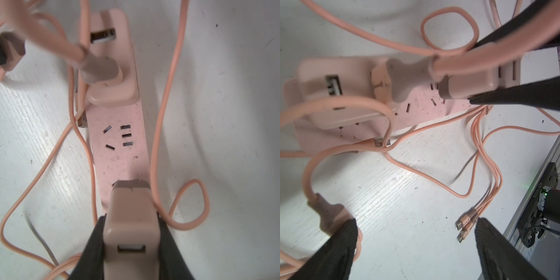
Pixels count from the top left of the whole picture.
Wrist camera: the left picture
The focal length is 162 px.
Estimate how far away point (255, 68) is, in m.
0.151
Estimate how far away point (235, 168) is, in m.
0.163
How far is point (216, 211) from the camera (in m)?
0.169
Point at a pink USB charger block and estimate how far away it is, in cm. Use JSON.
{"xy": [131, 199], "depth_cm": 8.9}
